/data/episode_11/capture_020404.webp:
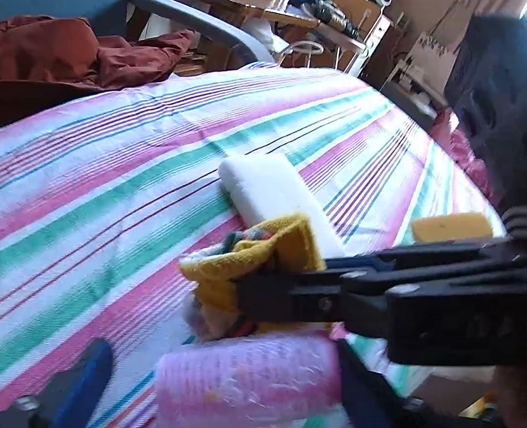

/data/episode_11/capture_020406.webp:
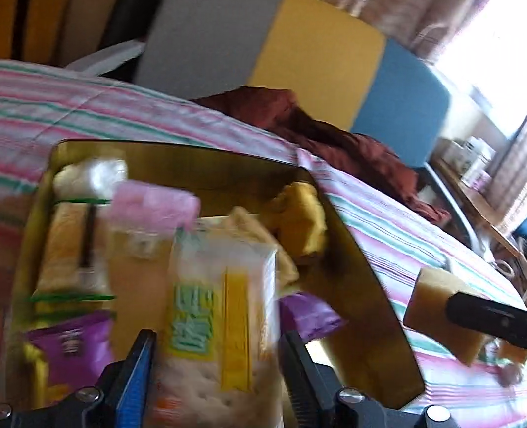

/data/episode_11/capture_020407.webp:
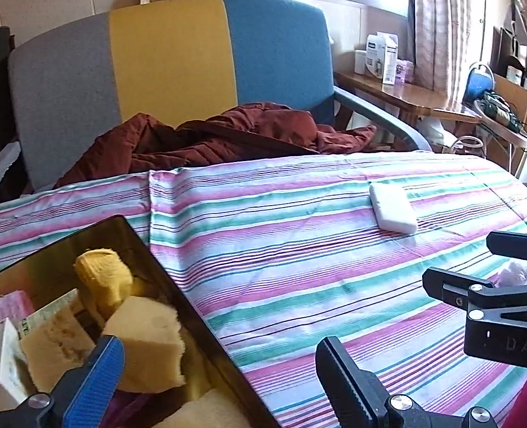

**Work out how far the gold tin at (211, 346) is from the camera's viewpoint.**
around 19.0 cm

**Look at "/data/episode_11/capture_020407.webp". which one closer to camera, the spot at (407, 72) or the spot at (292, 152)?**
the spot at (292, 152)

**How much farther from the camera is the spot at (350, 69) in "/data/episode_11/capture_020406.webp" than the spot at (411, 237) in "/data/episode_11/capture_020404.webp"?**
64.7 cm

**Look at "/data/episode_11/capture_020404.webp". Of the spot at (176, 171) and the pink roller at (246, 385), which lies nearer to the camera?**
the pink roller at (246, 385)

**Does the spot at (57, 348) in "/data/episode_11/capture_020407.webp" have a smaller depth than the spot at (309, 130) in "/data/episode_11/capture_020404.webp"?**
yes

